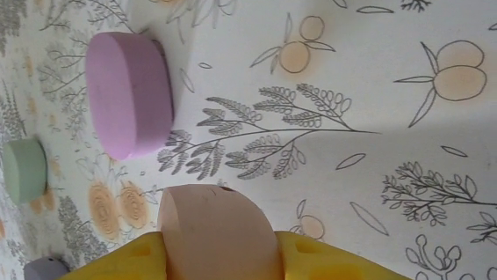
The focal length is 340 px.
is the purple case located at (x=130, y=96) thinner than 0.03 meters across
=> no
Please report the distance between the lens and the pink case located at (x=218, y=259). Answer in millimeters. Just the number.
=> 80
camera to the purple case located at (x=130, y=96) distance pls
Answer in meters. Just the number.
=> 0.144
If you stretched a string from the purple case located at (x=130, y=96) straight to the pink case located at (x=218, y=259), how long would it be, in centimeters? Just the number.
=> 8.6
